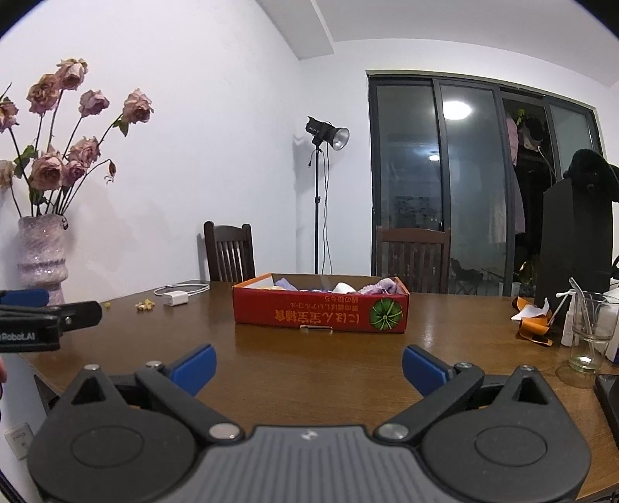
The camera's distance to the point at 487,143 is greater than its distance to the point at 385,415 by 64.3 inches.
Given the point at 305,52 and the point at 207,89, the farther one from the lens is the point at 305,52.
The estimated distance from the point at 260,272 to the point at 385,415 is 61.5 inches.
